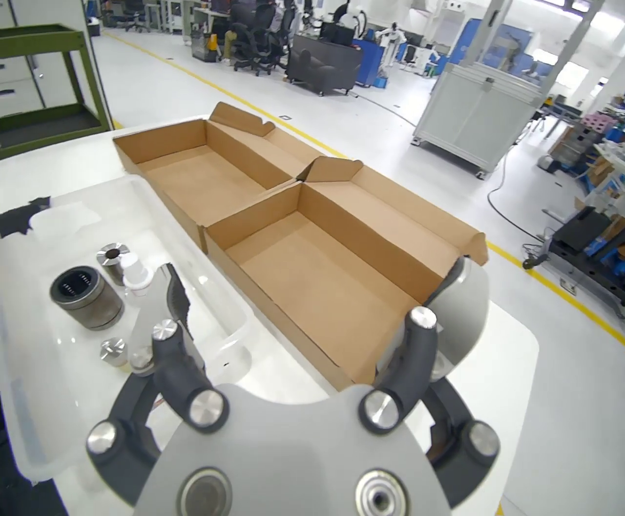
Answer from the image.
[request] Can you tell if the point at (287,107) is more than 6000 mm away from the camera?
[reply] Nope.
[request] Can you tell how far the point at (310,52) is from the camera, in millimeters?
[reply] 3158 mm.
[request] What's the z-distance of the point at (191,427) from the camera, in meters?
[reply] 0.054 m.
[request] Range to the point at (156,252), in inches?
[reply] 14.8 in.
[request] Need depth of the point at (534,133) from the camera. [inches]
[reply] 163.2 in.
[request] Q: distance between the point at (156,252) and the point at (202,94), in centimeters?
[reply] 298.2 cm.
